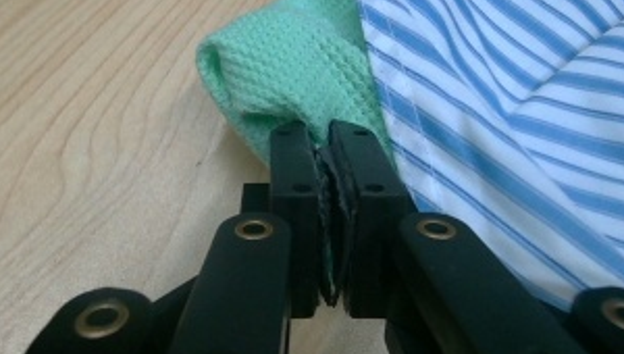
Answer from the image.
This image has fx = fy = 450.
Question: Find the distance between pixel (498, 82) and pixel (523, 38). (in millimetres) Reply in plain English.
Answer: The distance from pixel (498, 82) to pixel (523, 38) is 22 millimetres.

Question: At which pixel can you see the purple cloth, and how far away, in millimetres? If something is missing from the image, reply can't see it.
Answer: can't see it

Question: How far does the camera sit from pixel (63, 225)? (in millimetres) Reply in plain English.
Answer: From the lens, pixel (63, 225) is about 112 millimetres away.

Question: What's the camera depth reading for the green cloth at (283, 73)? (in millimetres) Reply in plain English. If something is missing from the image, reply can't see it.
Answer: The camera depth at the green cloth at (283, 73) is 94 millimetres.

